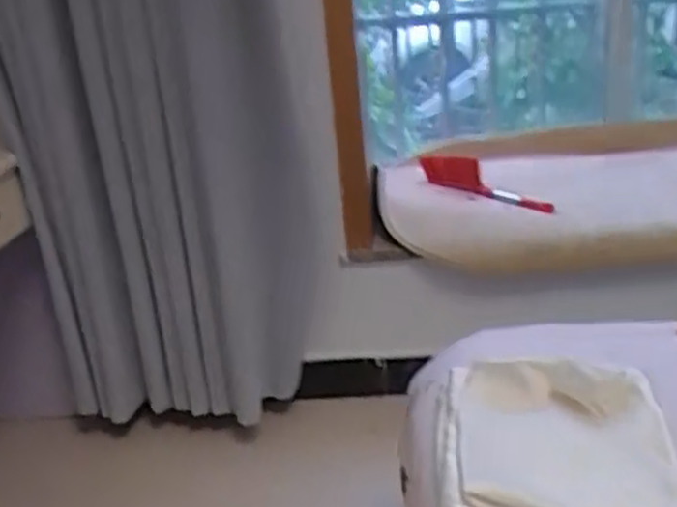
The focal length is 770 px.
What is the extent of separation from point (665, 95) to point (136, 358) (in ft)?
4.655

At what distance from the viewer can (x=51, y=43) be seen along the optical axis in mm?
1148

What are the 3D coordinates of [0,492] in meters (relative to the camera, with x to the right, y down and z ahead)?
(-0.723, 0.513, 1.628)

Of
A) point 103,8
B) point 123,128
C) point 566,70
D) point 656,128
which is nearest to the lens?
point 103,8

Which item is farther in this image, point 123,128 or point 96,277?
point 96,277

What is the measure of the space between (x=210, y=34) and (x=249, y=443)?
86.5 cm

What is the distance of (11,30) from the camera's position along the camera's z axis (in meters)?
1.137

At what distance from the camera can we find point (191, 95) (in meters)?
1.195

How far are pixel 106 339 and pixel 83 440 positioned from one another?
0.339 meters

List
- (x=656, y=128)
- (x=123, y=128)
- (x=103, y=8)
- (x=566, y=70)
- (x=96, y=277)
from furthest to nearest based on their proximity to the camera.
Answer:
(x=566, y=70)
(x=656, y=128)
(x=96, y=277)
(x=123, y=128)
(x=103, y=8)

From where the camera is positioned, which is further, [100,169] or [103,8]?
[100,169]

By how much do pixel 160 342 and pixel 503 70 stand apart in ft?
3.932

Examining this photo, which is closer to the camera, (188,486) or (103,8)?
(103,8)

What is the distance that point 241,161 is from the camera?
128.2 centimetres

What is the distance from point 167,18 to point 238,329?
618mm

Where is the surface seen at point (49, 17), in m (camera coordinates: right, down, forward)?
(-0.421, -0.344, 1.126)

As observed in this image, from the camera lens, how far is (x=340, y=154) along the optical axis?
1.307 m

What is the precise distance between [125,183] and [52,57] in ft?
0.789

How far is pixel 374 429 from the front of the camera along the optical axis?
1611 millimetres

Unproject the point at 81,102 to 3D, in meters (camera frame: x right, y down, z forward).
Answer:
(-0.402, -0.236, 1.206)

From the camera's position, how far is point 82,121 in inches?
48.19

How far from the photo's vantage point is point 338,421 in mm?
1634

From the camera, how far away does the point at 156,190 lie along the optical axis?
4.347 feet
